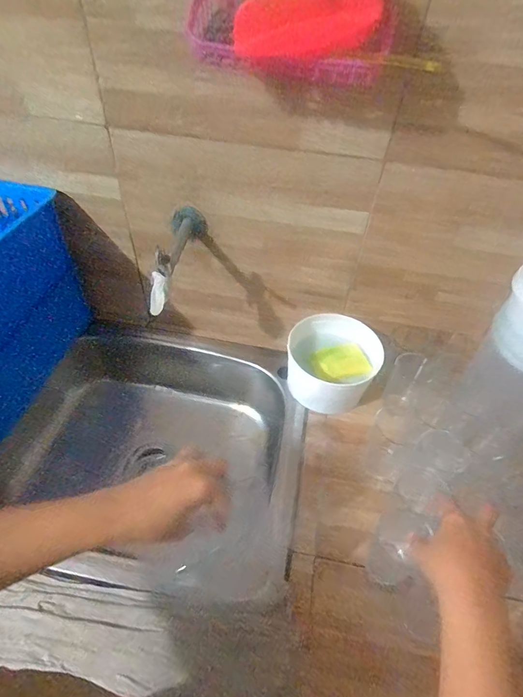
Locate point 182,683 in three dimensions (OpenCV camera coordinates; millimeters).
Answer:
(-94, 397, 455)

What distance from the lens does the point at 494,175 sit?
1.705 feet

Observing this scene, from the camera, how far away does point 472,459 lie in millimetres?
587

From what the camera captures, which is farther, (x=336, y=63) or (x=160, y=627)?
(x=160, y=627)

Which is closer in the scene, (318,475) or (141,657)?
(141,657)

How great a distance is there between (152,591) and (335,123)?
673 mm

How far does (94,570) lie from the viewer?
0.53m

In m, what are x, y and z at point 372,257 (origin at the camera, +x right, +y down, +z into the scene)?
(0.186, -0.152, 0.646)

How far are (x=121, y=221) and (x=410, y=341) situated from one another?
58.3 centimetres

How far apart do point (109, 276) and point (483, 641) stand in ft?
2.57

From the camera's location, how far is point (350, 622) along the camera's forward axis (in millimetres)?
506

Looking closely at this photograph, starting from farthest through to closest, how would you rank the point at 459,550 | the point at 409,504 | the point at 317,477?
1. the point at 317,477
2. the point at 409,504
3. the point at 459,550

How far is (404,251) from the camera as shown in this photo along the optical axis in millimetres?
628

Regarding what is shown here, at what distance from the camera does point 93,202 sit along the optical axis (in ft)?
2.19

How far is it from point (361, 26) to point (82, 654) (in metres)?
0.76

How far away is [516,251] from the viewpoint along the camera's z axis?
1.909 ft

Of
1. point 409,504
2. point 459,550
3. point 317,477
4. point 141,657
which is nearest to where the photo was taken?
point 459,550

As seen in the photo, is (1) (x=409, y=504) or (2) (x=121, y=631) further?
(1) (x=409, y=504)

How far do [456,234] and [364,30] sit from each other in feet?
1.05

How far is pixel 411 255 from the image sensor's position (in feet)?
2.07

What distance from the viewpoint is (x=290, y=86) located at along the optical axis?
0.48 m

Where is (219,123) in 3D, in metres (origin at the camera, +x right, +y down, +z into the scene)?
(-0.059, -0.315, 0.537)

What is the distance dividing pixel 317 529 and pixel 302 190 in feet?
1.66
